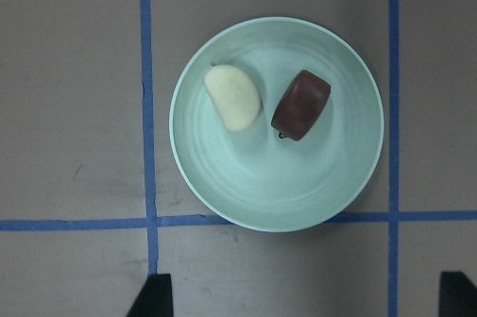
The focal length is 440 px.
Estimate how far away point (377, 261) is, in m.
0.447
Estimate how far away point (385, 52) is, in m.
0.435
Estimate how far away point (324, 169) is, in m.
0.436
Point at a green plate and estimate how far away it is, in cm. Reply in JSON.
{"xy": [267, 183], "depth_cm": 43.4}
